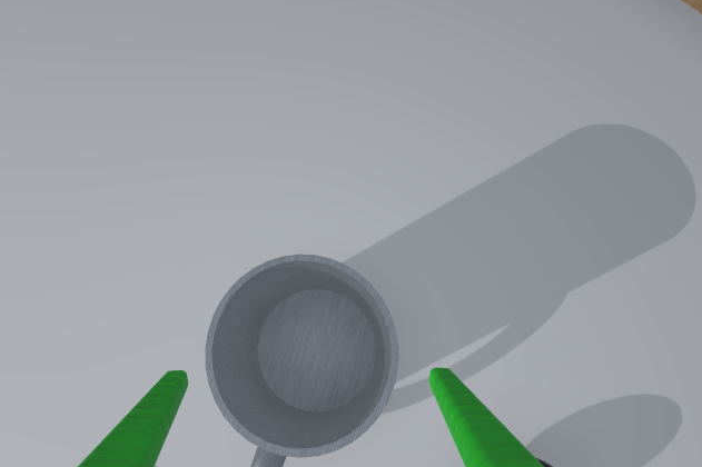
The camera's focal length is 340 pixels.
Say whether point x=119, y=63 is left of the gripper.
yes
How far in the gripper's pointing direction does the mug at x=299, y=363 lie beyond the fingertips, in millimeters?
Estimated 88 mm.
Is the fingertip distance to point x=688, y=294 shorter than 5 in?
no
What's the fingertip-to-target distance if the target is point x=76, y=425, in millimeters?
roughly 203 mm
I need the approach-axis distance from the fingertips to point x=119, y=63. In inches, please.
It's 10 in.
